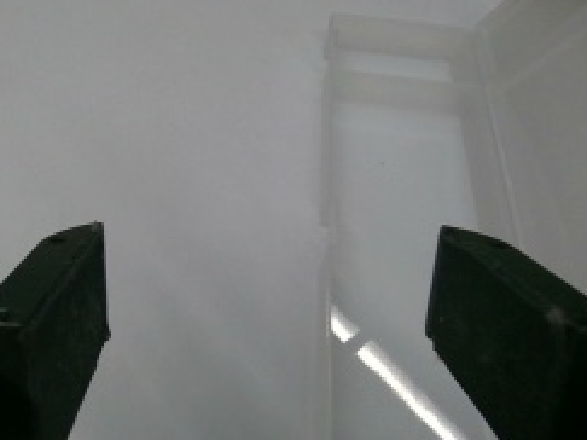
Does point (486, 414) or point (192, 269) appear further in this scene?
point (192, 269)

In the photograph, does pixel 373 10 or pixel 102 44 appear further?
pixel 373 10

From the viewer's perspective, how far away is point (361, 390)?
0.190 m

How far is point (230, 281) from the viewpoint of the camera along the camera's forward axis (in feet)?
0.669

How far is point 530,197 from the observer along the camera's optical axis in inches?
9.70

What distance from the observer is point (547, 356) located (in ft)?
0.245

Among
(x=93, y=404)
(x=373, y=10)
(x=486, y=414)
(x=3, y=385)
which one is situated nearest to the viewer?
(x=3, y=385)

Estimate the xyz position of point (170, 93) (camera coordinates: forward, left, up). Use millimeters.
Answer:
(254, 61, 63)

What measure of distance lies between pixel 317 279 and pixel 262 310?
0.087ft

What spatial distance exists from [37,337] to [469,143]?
0.238 metres

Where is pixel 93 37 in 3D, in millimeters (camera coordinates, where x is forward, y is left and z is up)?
(269, 107, 98)

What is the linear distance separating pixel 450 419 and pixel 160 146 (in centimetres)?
16.0

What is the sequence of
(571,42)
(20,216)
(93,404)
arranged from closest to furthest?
1. (93,404)
2. (20,216)
3. (571,42)

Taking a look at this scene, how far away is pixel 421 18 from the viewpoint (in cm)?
31.7

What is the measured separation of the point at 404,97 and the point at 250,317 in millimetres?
146

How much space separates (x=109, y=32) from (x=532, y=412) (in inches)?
10.53

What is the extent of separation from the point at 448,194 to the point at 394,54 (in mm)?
94

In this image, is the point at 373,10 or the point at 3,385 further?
the point at 373,10

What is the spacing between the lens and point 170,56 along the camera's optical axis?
0.881 feet

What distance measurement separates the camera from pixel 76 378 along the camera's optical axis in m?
0.079

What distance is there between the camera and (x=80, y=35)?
0.268 m

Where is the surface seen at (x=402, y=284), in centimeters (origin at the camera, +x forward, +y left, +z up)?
(21.6, -4.2, -2.5)

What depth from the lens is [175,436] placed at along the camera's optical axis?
169 millimetres
